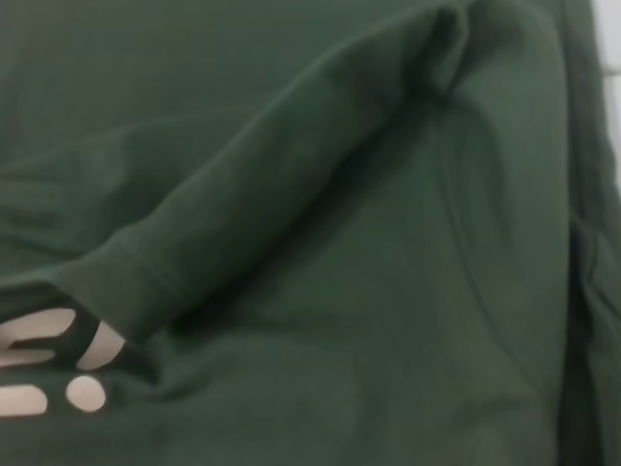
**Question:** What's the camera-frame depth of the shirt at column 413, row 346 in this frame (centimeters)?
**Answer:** 23.0 centimeters

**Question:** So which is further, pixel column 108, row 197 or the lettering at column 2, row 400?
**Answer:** pixel column 108, row 197

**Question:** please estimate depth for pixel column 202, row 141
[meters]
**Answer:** 0.307 meters

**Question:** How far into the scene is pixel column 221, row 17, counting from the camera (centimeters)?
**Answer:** 35.2 centimeters

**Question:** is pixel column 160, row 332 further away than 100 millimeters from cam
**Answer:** yes

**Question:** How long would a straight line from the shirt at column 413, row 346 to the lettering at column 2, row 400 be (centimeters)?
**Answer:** 14.2 centimeters

